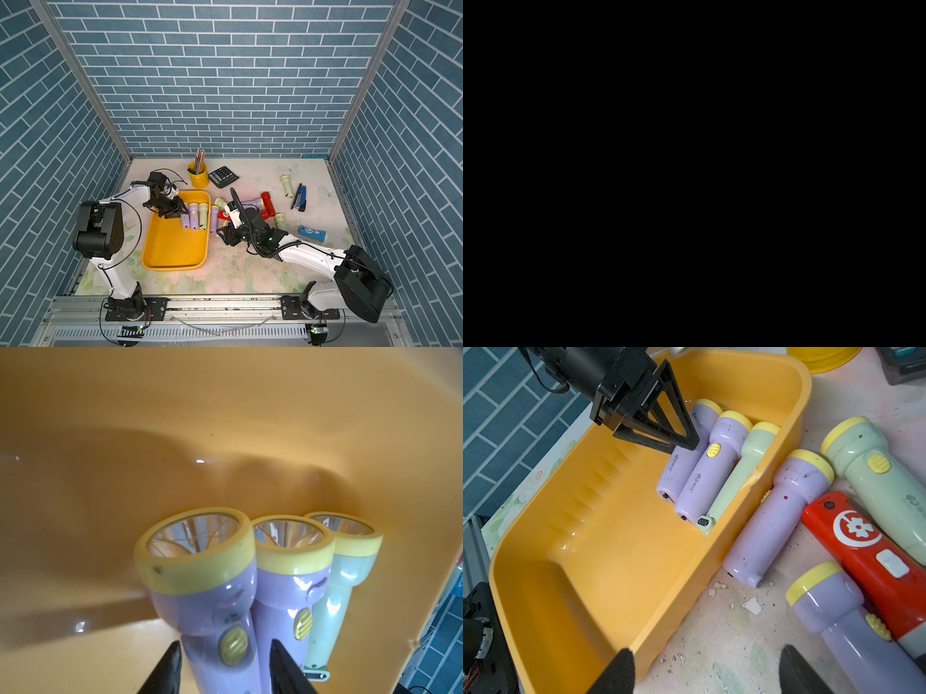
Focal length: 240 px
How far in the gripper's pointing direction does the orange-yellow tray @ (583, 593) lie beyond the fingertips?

about 16.9 cm

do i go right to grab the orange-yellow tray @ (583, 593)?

no

